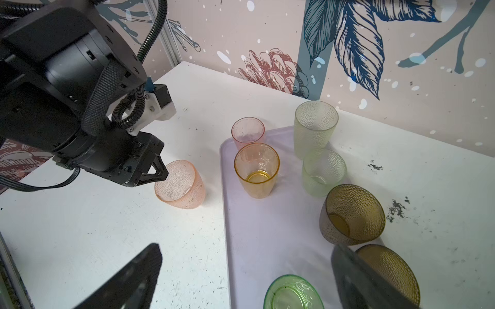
Which of the tall frosted tumbler at (317, 116) or the amber tumbler at (351, 216) has the larger y coordinate if y increases downward in the image? Answer in JSON. -> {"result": "the amber tumbler"}
A horizontal line sweeps up the photo from the bottom edge. Which of the tall frosted tumbler at (317, 116) or the amber tumbler at (351, 216) does it touch first? Answer in JSON. -> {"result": "the amber tumbler"}
